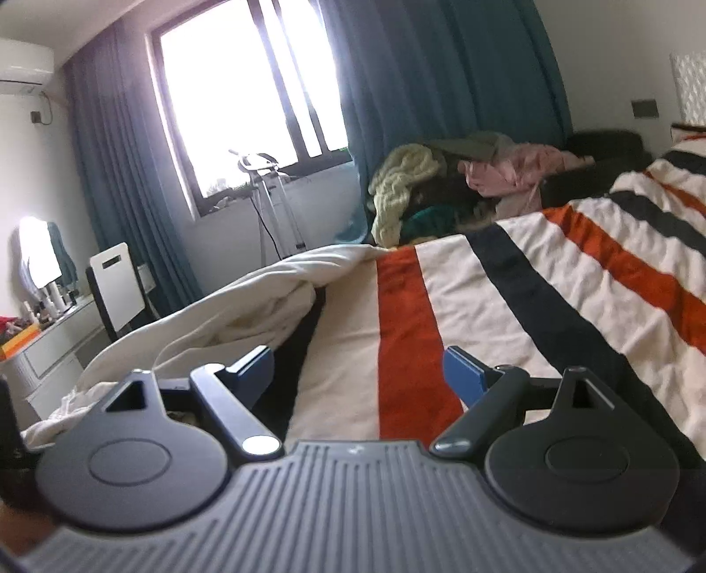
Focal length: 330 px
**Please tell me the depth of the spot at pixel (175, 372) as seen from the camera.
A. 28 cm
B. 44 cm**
B.

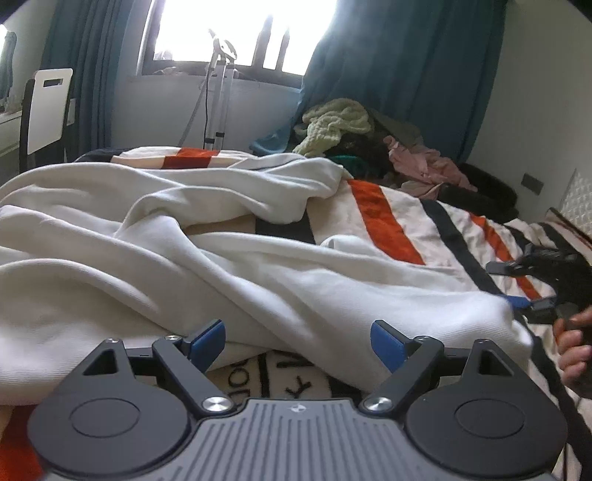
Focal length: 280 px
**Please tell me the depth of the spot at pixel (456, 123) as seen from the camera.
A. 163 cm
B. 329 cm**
A.

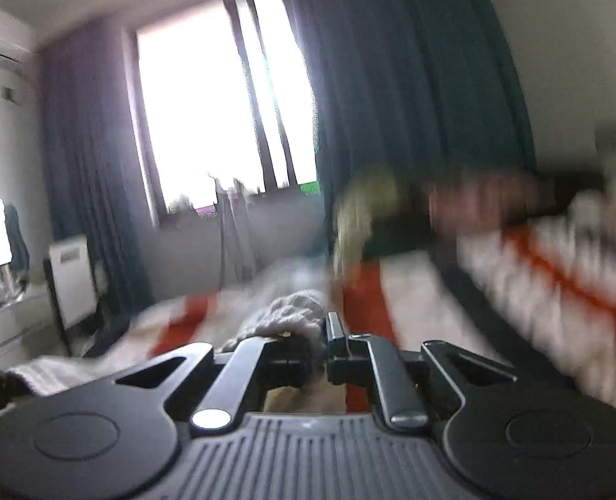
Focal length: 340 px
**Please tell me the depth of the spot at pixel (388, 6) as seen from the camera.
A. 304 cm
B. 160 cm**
B.

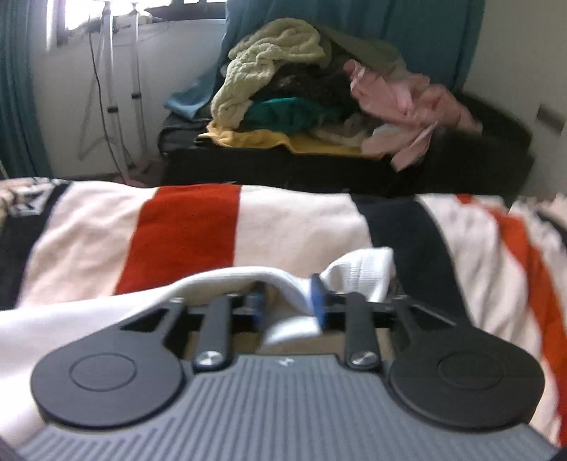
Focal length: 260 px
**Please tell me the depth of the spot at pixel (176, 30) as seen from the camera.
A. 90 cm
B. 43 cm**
A.

